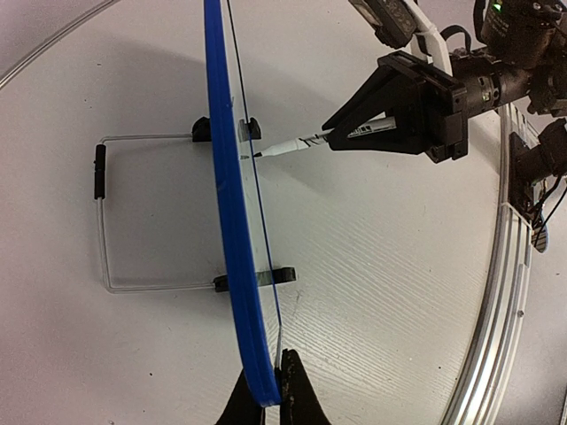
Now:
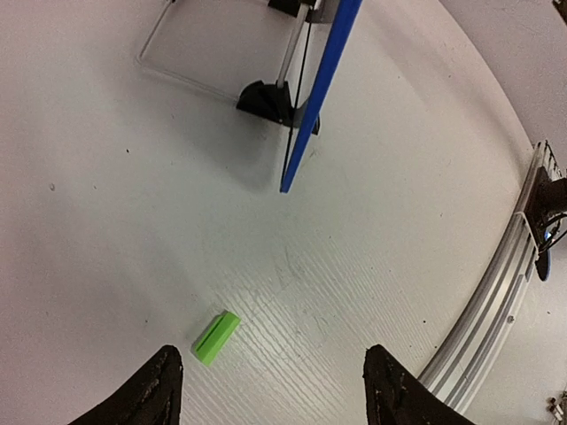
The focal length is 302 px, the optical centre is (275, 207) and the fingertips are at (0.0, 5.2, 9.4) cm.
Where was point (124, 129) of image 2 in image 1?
[138, 360]
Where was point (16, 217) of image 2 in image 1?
out of view
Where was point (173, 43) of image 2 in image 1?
[129, 249]
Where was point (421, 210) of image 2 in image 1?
[410, 280]
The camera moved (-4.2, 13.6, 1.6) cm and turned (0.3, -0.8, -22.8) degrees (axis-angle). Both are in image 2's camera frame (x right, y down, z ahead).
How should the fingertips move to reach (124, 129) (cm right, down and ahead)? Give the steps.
In image 1: (138, 360)
Lens distortion: too large to triangulate
Depth by eye ≈ 20.8 cm
Right of the camera ≈ -11.7 cm
Down from the camera ≈ -6.0 cm
From the fingertips = (right, down, depth) − fingertips = (-11.7, -6.0, 20.8) − (0.0, 5.2, 9.4) = (-11.7, -11.2, 11.4) cm
Would the fingertips close on that exact spot? no
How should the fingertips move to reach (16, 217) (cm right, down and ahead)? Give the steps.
In image 1: out of view, so can't triangulate
Depth by eye ≈ 16.3 cm
Right of the camera ≈ -18.9 cm
Down from the camera ≈ 0.7 cm
From the fingertips = (right, down, depth) − fingertips = (-18.9, 0.7, 16.3) − (0.0, 5.2, 9.4) = (-18.9, -4.5, 6.9) cm
Would the fingertips close on that exact spot? no
